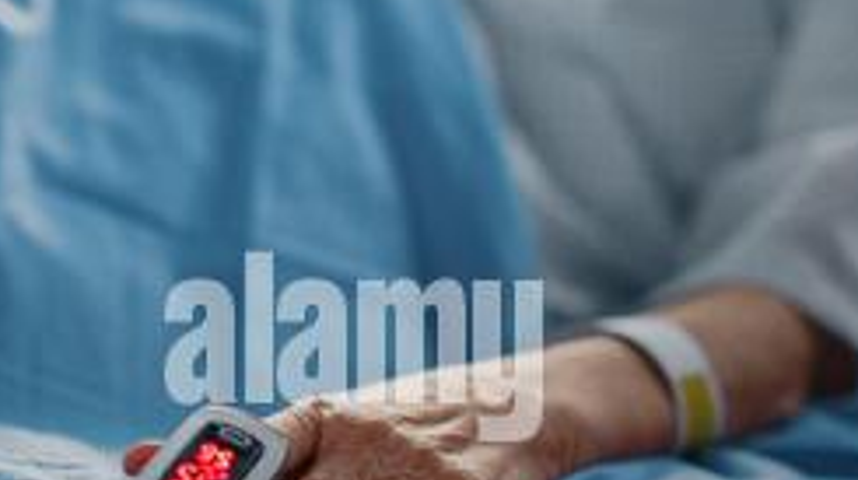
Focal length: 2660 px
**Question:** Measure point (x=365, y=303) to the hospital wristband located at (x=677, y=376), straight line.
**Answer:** 10.5 cm

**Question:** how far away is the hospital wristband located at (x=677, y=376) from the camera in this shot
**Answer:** 86.8 cm

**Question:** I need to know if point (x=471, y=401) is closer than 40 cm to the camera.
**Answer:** No

